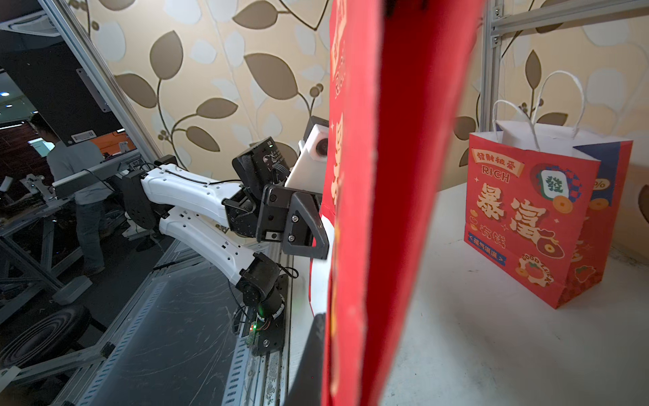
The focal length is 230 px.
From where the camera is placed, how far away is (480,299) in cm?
44.9

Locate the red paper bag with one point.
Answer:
[380, 210]

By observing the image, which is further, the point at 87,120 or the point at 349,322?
the point at 87,120

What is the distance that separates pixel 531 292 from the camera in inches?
17.01

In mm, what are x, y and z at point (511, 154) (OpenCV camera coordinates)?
(305, -69, 381)

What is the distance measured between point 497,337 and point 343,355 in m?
0.462

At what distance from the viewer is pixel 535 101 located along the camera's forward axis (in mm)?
575

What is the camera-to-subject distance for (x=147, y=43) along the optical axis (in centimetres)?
58.4

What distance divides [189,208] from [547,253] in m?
0.612

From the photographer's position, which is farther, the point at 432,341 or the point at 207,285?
the point at 207,285

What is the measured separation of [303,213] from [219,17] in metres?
0.614

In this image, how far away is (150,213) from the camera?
16.66 inches

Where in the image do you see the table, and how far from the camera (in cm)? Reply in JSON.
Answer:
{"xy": [491, 333], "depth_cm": 39.6}

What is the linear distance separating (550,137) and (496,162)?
0.257 feet

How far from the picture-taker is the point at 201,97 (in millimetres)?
648

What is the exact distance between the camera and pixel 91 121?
72.0 centimetres

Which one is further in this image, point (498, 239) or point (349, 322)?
point (498, 239)

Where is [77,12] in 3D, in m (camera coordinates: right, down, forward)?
(-0.609, -0.417, 0.547)

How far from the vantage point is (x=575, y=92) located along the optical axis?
465 mm
